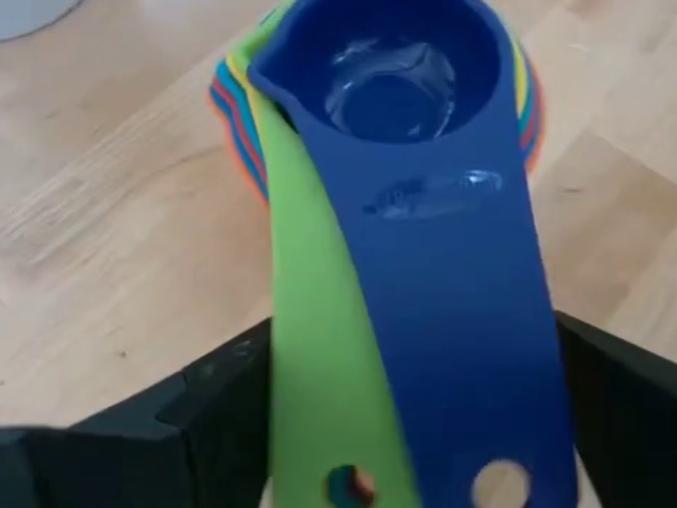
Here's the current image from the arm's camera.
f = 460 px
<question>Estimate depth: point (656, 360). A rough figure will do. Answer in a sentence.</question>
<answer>Point (656, 360) sits 7cm from the camera.</answer>
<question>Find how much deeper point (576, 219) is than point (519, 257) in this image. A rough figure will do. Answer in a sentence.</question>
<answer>Seen from the camera, point (576, 219) lies further off than point (519, 257) by about 8cm.</answer>
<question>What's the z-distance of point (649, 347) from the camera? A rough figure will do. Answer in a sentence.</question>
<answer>From the lens, point (649, 347) is about 14cm away.</answer>
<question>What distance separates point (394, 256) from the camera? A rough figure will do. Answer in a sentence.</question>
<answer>From the viewpoint of this photo, point (394, 256) is 9cm away.</answer>
